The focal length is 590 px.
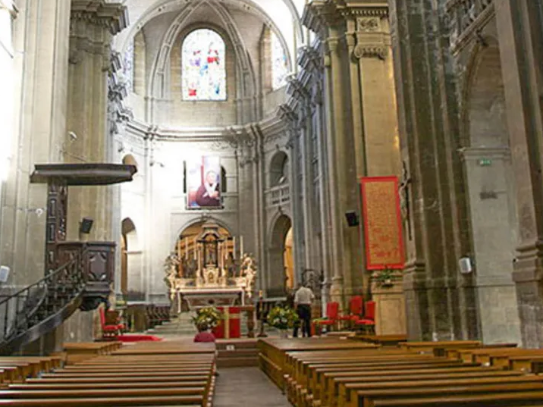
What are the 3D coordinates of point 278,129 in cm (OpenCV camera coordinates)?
(33, -349, 2808)

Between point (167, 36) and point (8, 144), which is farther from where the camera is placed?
point (167, 36)

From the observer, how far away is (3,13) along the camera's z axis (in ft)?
39.0

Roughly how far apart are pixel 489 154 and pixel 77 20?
13.1 metres

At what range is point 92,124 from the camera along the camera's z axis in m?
17.7

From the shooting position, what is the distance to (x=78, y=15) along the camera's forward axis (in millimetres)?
17967

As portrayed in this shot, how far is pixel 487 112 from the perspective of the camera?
10422mm

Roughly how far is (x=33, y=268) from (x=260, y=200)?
1742 centimetres

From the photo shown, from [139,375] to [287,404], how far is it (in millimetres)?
3464

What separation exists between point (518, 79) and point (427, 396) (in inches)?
214

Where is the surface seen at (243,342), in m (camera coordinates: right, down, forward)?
(-0.67, 3.37, 14.29)

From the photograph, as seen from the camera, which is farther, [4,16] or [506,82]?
[4,16]

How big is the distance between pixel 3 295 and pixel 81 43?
32.4 ft

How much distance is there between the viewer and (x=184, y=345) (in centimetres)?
1097

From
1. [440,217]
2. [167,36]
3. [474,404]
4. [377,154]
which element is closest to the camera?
[474,404]

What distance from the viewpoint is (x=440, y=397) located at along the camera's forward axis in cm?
360

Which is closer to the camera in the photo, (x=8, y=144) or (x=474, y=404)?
(x=474, y=404)

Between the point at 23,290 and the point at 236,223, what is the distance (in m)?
19.1

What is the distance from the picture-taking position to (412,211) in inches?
439

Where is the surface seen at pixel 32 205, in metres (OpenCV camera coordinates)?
(-4.96, 0.05, 12.18)

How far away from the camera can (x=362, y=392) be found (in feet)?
12.3

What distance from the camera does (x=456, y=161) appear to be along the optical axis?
417 inches

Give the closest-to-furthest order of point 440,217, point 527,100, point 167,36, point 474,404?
point 474,404 < point 527,100 < point 440,217 < point 167,36
